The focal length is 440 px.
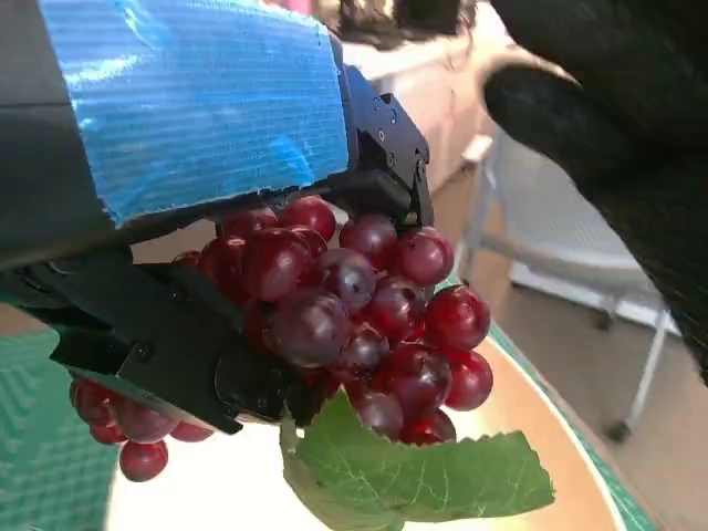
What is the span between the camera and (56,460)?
27.1 centimetres

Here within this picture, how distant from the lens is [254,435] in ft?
0.925

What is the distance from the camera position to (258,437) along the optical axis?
0.281 metres

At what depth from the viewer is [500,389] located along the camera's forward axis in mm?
278

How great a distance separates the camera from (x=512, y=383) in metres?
0.275

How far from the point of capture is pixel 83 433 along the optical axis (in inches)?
11.38

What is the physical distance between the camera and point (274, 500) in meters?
0.249

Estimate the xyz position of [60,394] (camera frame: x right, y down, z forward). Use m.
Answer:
(-0.215, 0.093, 0.316)

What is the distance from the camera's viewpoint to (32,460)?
0.271 metres

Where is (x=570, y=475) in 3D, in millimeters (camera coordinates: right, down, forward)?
(115, 110, 228)

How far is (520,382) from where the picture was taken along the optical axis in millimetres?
272
